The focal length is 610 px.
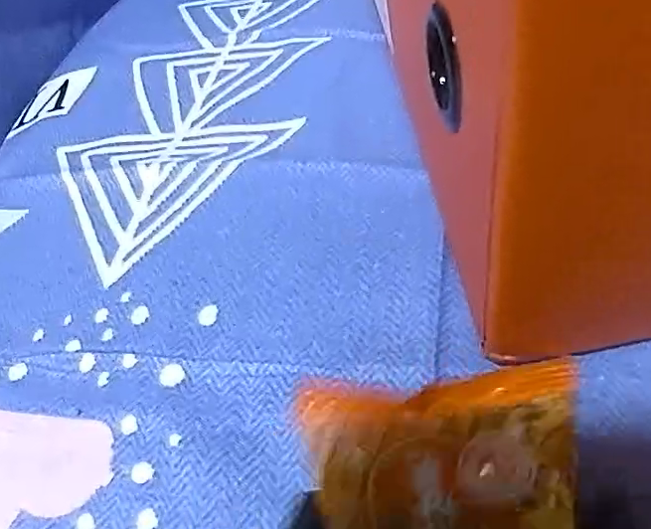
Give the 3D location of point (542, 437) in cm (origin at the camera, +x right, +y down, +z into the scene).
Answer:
(3.4, 2.7, 9.0)

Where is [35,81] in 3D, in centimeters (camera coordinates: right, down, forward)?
(-16.3, -10.4, 30.0)

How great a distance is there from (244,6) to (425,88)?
0.610ft

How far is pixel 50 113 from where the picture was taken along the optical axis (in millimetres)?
268

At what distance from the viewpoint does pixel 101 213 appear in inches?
8.20

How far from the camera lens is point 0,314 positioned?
0.19 meters

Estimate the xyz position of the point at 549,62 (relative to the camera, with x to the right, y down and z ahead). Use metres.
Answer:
(0.029, -0.029, 0.077)

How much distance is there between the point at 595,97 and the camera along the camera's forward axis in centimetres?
8.1

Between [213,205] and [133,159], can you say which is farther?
[133,159]

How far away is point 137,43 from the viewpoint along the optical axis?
0.30m

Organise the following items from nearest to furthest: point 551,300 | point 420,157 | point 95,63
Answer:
point 551,300 → point 420,157 → point 95,63

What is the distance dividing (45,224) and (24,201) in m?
0.02

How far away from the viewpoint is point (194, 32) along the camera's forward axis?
0.29m

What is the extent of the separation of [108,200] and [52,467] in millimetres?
100

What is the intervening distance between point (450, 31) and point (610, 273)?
0.06 metres

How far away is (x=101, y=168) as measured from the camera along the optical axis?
0.740ft

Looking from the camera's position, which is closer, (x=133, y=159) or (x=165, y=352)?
(x=165, y=352)

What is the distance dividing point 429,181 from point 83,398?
11.8 cm

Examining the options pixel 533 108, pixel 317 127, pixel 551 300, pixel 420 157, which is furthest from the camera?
pixel 317 127

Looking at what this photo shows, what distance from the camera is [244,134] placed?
22.0 cm

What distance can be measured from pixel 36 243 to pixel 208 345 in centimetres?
9.2

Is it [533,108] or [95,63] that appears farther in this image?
[95,63]

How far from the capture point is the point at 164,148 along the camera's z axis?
22.5cm
